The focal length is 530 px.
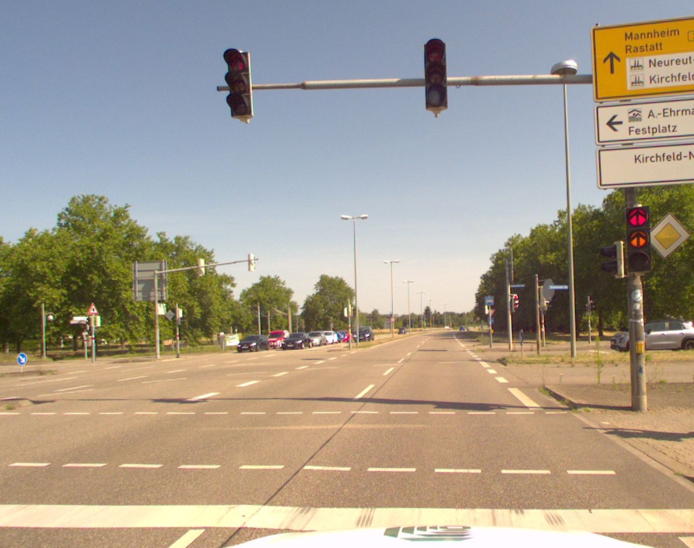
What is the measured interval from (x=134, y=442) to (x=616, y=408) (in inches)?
311

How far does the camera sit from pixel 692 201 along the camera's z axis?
4034cm

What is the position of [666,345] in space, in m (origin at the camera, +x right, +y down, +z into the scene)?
(15.12, 3.25, 23.16)

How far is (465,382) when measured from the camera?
14192 millimetres

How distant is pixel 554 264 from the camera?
192ft

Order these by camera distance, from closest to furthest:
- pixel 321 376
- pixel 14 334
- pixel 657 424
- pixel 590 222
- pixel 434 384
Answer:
1. pixel 657 424
2. pixel 434 384
3. pixel 321 376
4. pixel 590 222
5. pixel 14 334

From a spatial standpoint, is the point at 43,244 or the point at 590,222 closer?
the point at 590,222

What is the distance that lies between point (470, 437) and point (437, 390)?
5621 mm

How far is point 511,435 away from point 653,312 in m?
45.5

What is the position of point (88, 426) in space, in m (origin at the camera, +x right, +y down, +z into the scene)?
(-4.08, 2.47, 9.13)

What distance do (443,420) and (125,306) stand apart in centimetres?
5076

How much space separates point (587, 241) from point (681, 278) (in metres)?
8.64

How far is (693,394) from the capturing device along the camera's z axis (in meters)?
9.80

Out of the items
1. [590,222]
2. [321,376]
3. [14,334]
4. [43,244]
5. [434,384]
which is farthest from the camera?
[14,334]

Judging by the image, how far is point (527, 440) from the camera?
6.57 metres

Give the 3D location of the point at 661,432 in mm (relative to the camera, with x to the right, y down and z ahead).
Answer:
(4435, 2181, 6812)

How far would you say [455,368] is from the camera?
19054 millimetres

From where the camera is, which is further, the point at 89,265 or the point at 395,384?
the point at 89,265

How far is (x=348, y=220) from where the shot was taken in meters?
43.6

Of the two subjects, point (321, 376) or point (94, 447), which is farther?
point (321, 376)

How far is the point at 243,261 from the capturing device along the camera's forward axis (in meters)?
38.1

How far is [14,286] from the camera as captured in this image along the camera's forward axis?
206 feet

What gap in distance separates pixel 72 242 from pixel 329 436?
5587 centimetres
